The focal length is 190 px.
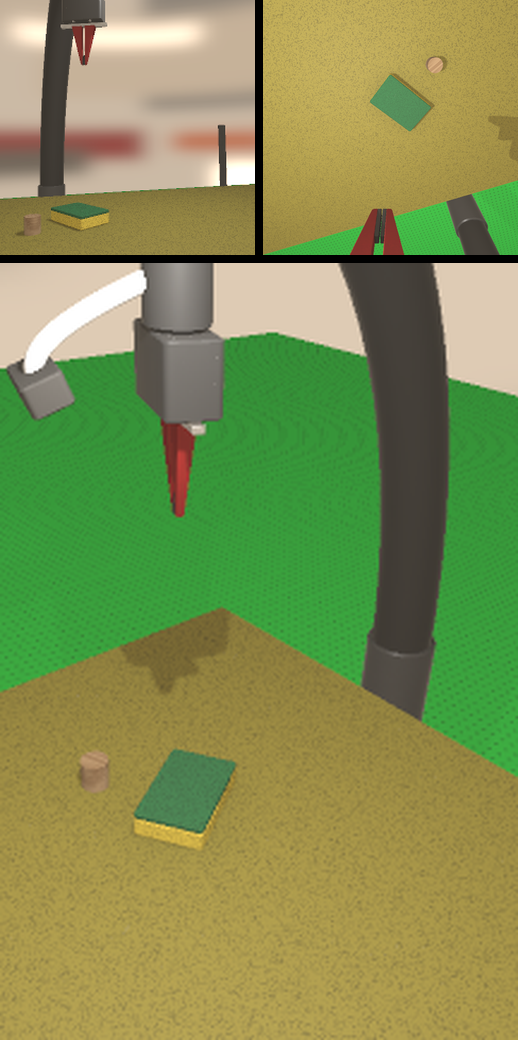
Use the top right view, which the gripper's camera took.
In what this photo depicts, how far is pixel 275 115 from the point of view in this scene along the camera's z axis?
438 mm

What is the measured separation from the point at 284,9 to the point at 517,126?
20.79 inches

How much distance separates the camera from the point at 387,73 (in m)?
0.395

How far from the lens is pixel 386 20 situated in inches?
14.14

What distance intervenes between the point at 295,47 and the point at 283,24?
0.041 metres

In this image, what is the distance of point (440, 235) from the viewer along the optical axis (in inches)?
62.61

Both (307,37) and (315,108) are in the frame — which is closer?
(307,37)

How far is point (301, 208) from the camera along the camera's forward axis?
539 mm

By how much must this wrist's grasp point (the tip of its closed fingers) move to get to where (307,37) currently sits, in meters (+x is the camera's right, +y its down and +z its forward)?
(-0.153, -0.221, 0.259)

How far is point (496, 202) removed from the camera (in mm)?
1441

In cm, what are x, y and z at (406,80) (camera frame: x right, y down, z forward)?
(3.4, -9.6, 39.9)

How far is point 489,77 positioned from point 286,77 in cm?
41.7

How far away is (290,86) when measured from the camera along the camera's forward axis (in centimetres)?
41.3

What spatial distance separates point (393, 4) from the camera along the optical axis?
349 mm

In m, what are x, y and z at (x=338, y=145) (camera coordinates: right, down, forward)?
(-0.121, 0.043, 0.462)

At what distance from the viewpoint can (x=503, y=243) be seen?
161.0 centimetres

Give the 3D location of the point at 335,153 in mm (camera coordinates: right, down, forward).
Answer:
(-131, 61, 470)

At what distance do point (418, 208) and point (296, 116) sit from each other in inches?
15.19

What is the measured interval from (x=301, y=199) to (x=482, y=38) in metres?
0.572

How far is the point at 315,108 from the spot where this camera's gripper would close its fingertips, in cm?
36.2

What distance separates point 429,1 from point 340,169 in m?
0.407
